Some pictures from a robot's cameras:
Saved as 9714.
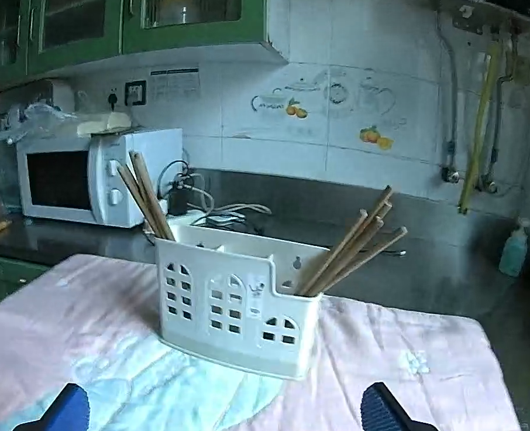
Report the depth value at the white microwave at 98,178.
839mm

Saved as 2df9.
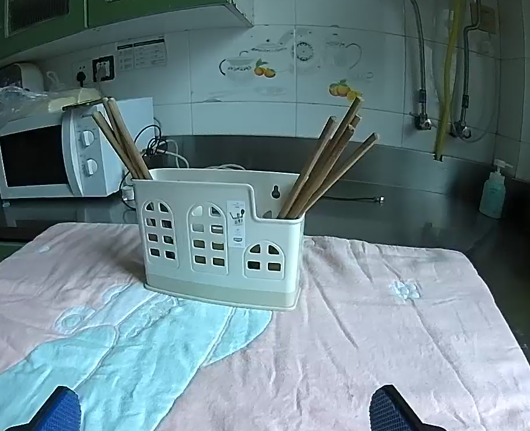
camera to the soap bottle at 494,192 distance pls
868mm

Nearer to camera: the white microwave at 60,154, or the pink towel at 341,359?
the pink towel

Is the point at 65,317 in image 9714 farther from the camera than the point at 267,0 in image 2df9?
no

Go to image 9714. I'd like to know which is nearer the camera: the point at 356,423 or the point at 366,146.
the point at 356,423

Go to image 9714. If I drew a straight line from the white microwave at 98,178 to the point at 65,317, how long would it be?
471mm

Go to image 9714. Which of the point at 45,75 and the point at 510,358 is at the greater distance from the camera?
the point at 45,75

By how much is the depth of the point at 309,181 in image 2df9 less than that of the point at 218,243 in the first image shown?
97mm

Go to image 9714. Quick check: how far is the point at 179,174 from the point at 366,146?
572mm

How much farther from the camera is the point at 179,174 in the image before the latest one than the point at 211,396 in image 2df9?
813mm

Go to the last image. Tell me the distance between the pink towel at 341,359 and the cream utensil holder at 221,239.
177mm

